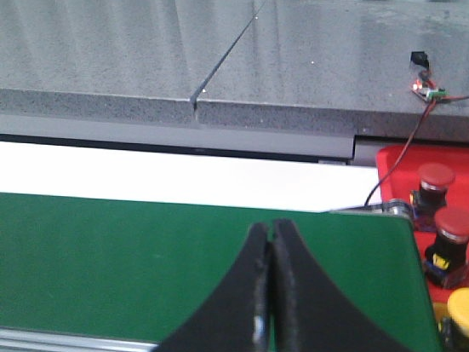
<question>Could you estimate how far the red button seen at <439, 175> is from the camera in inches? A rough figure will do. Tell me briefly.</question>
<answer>I'd say 17 inches.</answer>
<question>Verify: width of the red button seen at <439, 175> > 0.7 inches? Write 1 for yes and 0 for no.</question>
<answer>1</answer>
